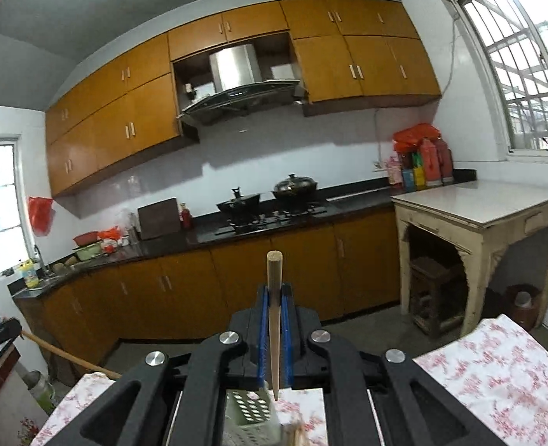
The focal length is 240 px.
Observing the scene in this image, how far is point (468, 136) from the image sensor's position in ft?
4.052

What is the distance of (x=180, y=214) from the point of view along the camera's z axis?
195.9 centimetres

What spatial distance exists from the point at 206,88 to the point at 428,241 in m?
2.067

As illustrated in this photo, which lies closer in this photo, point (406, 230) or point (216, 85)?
point (406, 230)

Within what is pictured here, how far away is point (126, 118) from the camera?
147.9 centimetres

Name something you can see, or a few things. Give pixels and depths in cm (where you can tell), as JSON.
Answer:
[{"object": "stool", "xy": [435, 292], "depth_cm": 96.0}, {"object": "floral-cloth table", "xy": [508, 370]}, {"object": "perforated metal utensil holder", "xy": [252, 424]}, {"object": "white side table", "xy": [477, 207], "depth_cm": 68.3}]

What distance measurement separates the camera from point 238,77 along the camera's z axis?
4.841 feet

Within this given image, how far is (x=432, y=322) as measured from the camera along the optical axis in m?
0.999

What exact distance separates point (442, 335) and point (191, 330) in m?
1.684

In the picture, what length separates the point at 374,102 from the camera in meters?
1.582

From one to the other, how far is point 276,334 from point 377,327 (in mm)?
1517

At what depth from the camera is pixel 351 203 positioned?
1536 millimetres

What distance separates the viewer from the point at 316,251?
1.413 m

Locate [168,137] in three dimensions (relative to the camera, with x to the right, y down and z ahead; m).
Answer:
(-0.744, -0.609, 1.506)

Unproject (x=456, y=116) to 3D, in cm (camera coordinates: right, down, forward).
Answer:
(137.7, -81.7, 128.7)

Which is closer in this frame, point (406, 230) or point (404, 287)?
point (406, 230)

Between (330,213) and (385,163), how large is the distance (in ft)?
2.842

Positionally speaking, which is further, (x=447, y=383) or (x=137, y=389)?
(x=447, y=383)
